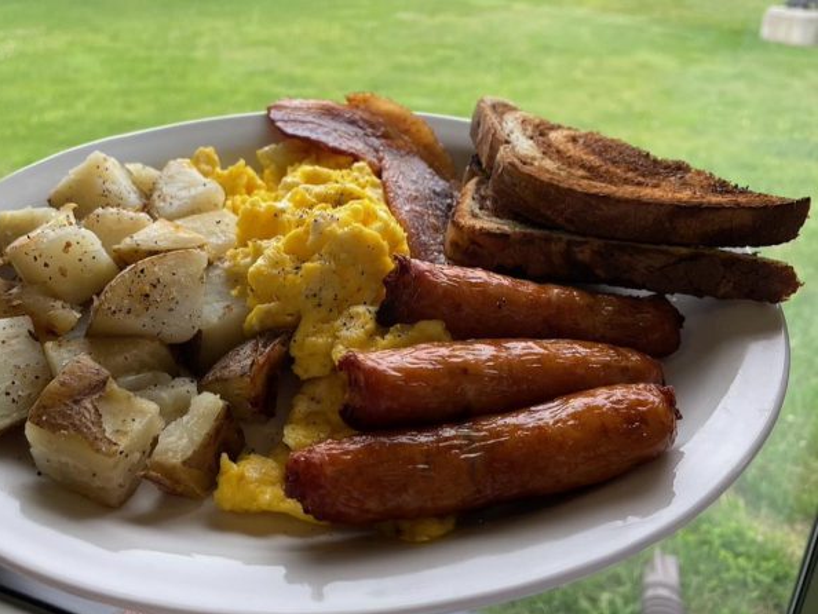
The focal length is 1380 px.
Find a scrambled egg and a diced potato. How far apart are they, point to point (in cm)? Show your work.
Scrambled egg: at (311, 296), depth: about 40.6 cm
Diced potato: at (92, 432), depth: about 37.3 cm
Gap in the image plane: about 6.9 cm
Depth gap = 40.6 - 37.3 = 3.3 cm
Total distance = sqrt(gap in the image plane^2 + depth gap^2) = sqrt(6.9^2 + 3.3^2) = 7.6 cm
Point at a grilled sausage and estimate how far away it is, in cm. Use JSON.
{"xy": [484, 456], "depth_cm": 35.3}
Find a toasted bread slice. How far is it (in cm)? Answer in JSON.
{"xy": [605, 258], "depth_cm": 40.8}
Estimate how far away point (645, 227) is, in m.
0.41
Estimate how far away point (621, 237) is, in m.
0.41
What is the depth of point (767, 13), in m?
0.50
